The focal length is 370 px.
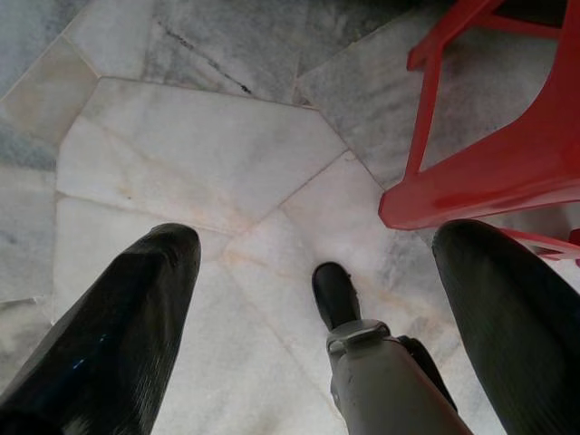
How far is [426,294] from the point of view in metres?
0.657

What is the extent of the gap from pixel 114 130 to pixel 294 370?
1.792ft

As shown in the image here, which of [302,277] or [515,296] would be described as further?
[302,277]

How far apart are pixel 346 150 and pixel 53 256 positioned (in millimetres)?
572

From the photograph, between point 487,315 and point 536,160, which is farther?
point 536,160

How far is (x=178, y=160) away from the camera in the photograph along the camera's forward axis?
0.677m

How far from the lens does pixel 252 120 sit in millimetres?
674

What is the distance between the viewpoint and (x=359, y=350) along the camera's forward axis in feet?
1.052

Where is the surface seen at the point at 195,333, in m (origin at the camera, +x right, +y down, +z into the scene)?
(-0.176, 0.207, 0.665)

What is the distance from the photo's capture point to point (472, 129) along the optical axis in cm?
65.7

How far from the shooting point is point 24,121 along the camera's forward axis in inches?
27.21

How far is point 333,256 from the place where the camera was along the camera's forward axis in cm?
66.3

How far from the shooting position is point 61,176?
68.5 cm

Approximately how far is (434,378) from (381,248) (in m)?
0.363

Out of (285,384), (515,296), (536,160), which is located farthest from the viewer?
(285,384)

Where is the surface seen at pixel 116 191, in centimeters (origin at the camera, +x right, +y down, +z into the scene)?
(-32.6, -4.9, 68.0)

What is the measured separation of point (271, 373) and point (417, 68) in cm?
60.0
